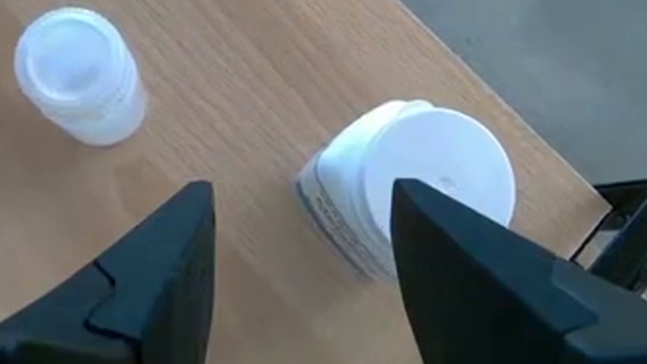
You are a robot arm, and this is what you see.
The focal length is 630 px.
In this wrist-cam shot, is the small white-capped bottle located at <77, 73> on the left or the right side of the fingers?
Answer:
left
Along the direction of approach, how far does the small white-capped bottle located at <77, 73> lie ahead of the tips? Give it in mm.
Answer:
75 millimetres
